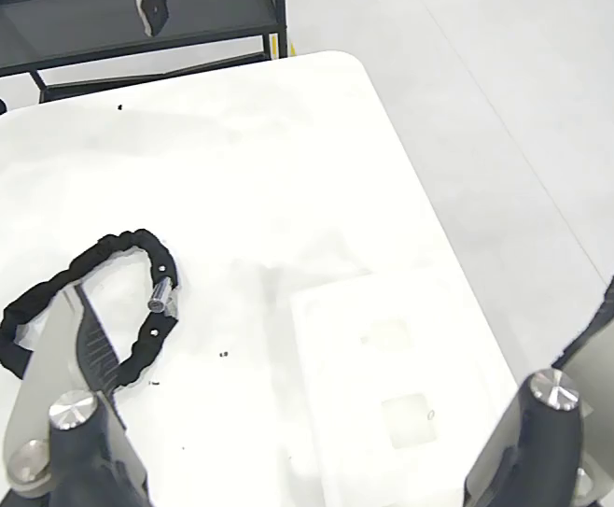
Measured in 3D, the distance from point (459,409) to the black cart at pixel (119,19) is 1.15 m.
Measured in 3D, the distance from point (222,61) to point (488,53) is 1.02 m.
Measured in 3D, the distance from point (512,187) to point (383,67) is 0.66 m.
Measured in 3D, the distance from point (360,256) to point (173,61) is 1.26 m.
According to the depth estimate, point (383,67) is 1.64 m from the camera.
